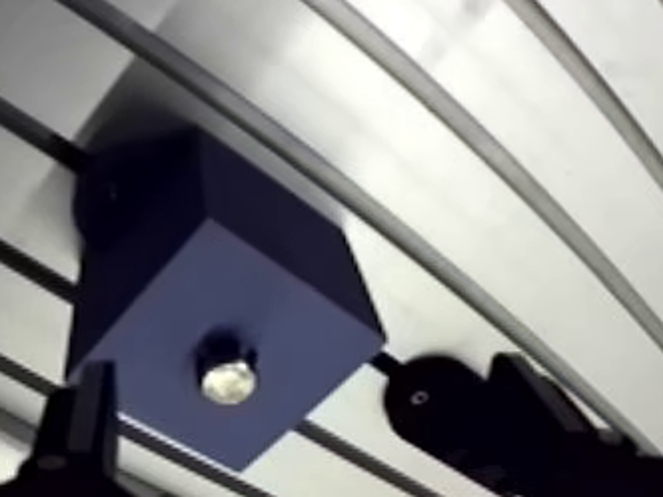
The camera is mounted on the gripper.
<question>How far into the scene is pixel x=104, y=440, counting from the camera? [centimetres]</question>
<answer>It's 13.0 centimetres away.</answer>
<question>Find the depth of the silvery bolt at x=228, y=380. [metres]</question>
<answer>Looks like 0.232 metres.</answer>
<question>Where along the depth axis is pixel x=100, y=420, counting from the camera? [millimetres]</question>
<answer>That's 132 millimetres.</answer>
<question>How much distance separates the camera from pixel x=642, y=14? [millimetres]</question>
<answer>Roughly 278 millimetres.</answer>
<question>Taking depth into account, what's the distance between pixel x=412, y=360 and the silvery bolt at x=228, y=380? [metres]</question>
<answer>Looks like 0.130 metres.</answer>
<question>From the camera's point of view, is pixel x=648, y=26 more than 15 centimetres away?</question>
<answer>yes</answer>
